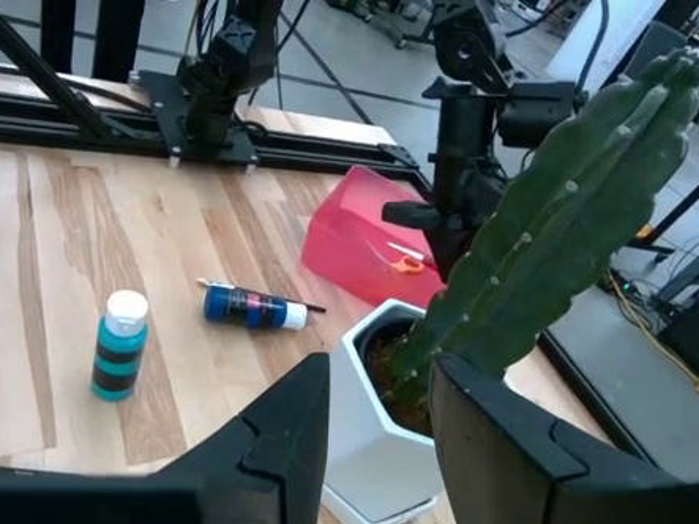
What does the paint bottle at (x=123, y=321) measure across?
3.2cm

